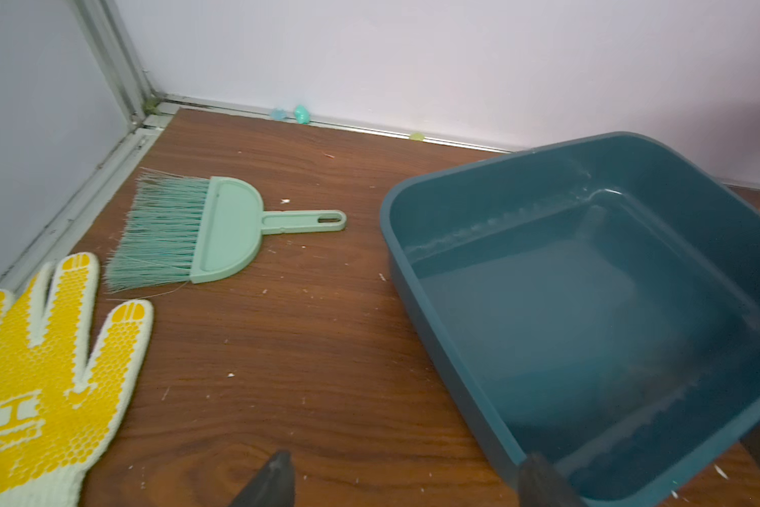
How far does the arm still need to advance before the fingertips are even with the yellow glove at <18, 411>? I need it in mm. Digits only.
90
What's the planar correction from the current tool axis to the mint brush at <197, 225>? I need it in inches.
left by 7.7; down by 1.0
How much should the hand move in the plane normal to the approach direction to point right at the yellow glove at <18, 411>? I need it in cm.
left by 24.1; down by 8.3
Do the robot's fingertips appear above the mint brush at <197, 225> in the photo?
no
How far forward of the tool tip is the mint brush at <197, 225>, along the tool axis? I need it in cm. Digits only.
24.3
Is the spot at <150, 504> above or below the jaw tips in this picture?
below
